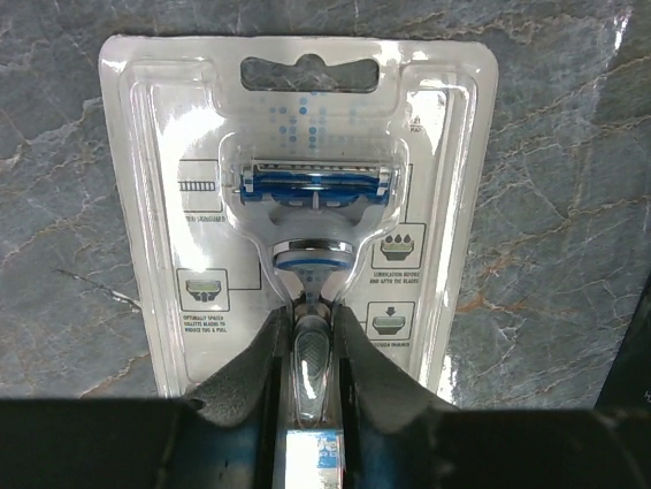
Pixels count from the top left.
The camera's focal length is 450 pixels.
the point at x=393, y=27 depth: 0.116 m
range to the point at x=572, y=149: 0.132 m
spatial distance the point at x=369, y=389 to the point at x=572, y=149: 0.099 m
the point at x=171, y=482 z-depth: 0.034 m
